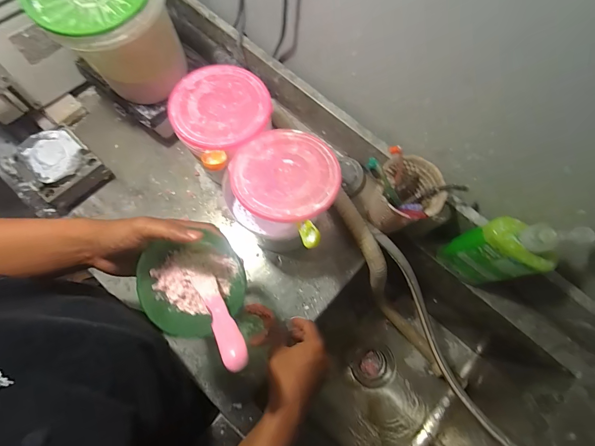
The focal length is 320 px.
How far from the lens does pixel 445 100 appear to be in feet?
1.477

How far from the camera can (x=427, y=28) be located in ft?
1.368

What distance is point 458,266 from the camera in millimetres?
550

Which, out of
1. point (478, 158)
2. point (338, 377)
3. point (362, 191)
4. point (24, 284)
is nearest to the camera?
point (24, 284)

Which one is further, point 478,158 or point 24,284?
point 478,158

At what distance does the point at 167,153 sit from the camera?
651 millimetres

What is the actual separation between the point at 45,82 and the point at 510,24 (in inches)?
34.88

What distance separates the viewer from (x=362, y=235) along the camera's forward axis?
22.22 inches

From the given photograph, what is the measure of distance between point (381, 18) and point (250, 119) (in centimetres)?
22.9

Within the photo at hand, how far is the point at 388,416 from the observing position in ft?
2.536

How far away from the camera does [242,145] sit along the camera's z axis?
0.480 m

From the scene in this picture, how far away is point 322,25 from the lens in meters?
0.489

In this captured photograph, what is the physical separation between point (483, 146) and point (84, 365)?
0.540 meters

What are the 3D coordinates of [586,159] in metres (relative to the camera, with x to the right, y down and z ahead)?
(0.336, -0.074, 0.373)

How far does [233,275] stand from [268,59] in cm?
41.4

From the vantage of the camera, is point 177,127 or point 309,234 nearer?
point 309,234

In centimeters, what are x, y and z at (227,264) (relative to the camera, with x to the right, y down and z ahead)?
(-9.0, 5.4, 41.2)

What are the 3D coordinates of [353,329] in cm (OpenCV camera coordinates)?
(14.6, 27.9, 84.0)

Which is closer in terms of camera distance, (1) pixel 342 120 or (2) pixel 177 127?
(2) pixel 177 127

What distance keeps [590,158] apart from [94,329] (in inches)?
23.12

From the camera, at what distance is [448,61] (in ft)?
1.402

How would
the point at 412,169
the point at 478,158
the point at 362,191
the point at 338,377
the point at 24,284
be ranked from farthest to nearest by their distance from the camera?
the point at 338,377 → the point at 362,191 → the point at 412,169 → the point at 478,158 → the point at 24,284
